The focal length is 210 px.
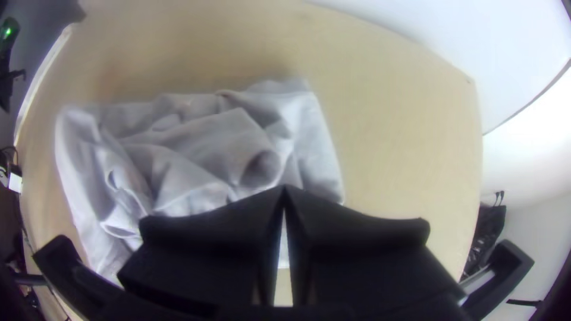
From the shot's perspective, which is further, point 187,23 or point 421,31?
point 421,31

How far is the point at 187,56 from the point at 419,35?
1.448 ft

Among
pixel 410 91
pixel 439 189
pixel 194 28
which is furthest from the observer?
pixel 194 28

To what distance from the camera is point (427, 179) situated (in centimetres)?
17.7

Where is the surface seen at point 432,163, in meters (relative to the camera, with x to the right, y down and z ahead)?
(0.161, 0.030, 0.182)

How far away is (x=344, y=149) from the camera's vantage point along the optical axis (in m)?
0.192

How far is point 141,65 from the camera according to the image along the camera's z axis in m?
0.243

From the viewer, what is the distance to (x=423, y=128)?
0.649ft

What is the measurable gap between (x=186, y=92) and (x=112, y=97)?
149 mm

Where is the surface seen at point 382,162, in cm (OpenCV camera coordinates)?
(9.6, 2.6, 18.5)

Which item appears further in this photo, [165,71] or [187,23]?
[187,23]

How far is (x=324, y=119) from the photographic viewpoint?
0.668ft

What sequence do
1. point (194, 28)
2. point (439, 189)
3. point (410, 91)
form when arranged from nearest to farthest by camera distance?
point (439, 189) → point (410, 91) → point (194, 28)

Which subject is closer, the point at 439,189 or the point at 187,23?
the point at 439,189

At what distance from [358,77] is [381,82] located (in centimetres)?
3.0

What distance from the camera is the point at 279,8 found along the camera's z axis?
0.274 m

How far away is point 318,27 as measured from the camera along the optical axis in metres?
0.255

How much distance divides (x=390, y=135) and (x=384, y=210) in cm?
7.8

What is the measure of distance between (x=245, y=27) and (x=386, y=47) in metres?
0.200

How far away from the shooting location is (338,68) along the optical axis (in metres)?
0.227

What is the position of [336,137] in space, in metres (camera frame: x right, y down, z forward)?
(0.050, 0.001, 0.196)

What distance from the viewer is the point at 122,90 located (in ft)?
0.749

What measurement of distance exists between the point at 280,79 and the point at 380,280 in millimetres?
213
